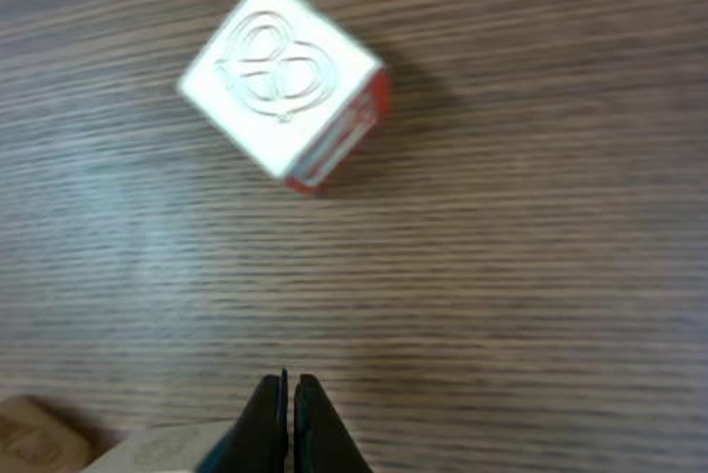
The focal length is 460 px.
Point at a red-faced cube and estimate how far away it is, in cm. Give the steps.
Position in the image: (283, 82)
Edge pixels: (240, 146), (337, 27)
Apparent span = √((337 - 240)² + (146 - 27)²) = 154 px
Actual span ≈ 2.9 cm
Depth = focal length × actual span / apparent span = 460 × 2.9 / 154 = 8.7 cm
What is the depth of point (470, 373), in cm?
10.9
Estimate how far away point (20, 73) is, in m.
0.144
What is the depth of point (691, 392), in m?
0.098
